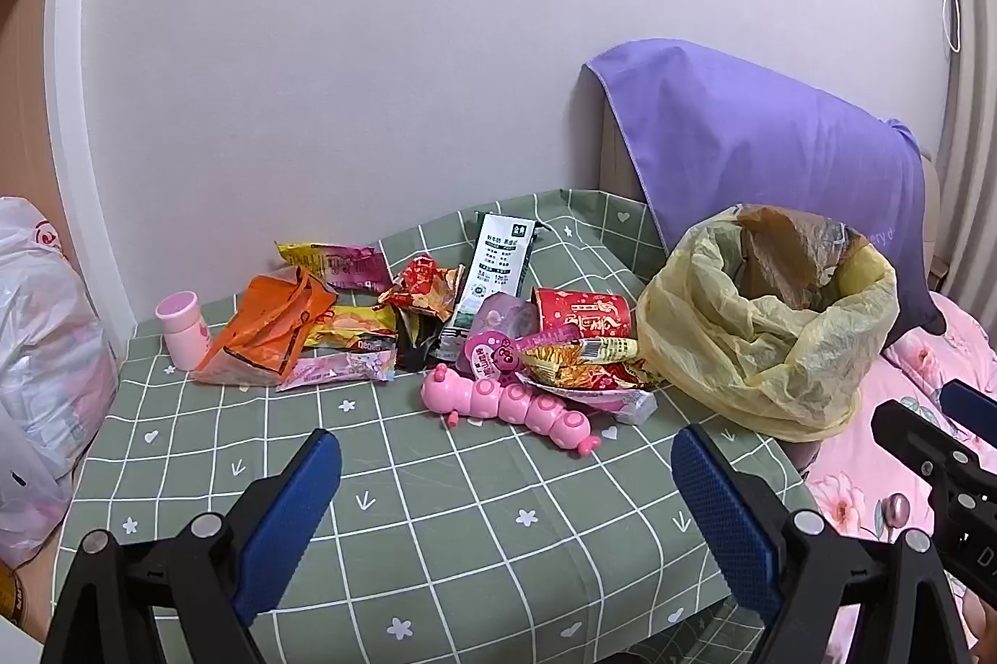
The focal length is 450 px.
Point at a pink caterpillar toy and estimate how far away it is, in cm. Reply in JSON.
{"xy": [509, 409], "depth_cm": 33.9}
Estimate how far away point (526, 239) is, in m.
0.45
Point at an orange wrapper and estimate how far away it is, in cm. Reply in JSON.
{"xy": [270, 324], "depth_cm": 36.9}
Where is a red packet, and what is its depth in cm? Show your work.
Position in the image: (584, 315)
Opposite edges: (538, 310), (631, 319)
Apparent size = √((631 - 538)² + (319 - 310)²) = 93 px
True size ≈ 8.6 cm
Depth = focal length · true size / apparent size = 450 · 8.6 / 93 = 41.6 cm
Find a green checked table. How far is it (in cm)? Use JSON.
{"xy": [436, 526], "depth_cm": 26.7}
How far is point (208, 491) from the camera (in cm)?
26.2
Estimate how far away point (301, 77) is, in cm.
37.3
